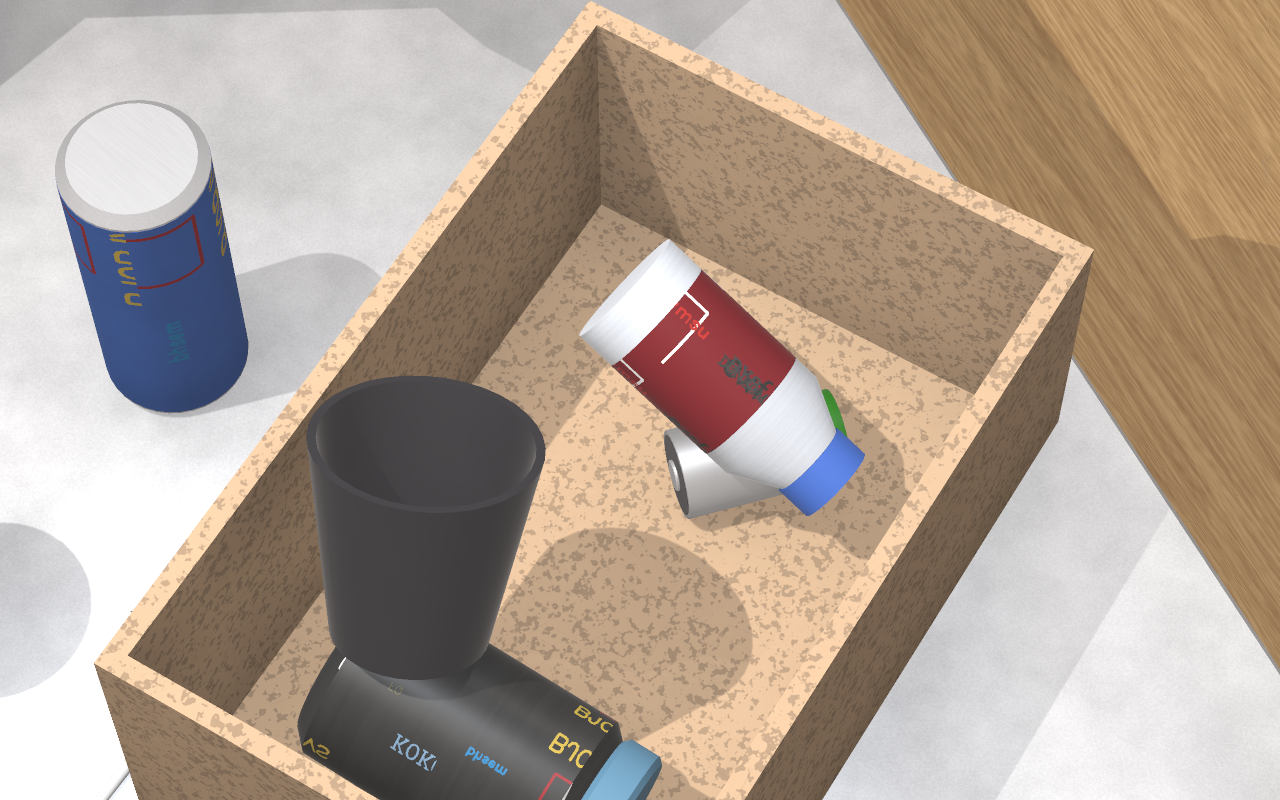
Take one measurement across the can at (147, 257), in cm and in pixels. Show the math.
Real span ≈ 5.2 cm
Edges: (80, 271), (227, 242)
Apparent span = √((227 − 80)² + (271 − 242)²) = 150 px
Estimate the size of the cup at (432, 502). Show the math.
Real span ≈ 9.7 cm
Edges: (418, 376), (453, 673)
Apparent span = √((453 − 418)² + (673 − 376)²) = 299 px
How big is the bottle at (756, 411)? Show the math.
Real span ≈ 10.4 cm
Edges: (621, 284), (839, 489)
Apparent span = √((839 − 621)² + (489 − 284)²) = 299 px
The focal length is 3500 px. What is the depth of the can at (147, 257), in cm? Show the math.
Distance = focal length × real span ÷ apparent span = 3500 × 5.2 ÷ 150 = 121.3 cm
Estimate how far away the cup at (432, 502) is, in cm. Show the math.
Distance = focal length × real span ÷ apparent span = 3500 × 9.7 ÷ 299 = 113.5 cm
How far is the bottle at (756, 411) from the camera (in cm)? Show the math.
Distance = focal length × real span ÷ apparent span = 3500 × 10.4 ÷ 299 = 121.7 cm
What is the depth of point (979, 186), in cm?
219.3
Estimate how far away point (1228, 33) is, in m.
2.25
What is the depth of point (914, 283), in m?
1.25
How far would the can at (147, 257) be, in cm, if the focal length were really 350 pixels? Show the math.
Distance = focal length × real span ÷ apparent span = 350 × 5.2 ÷ 150 = 12.1 cm
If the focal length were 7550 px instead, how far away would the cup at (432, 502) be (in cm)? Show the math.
Distance = focal length × real span ÷ apparent span = 7550 × 9.7 ÷ 299 = 244.9 cm
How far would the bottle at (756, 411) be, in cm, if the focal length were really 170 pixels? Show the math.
Distance = focal length × real span ÷ apparent span = 170 × 10.4 ÷ 299 = 5.9 cm
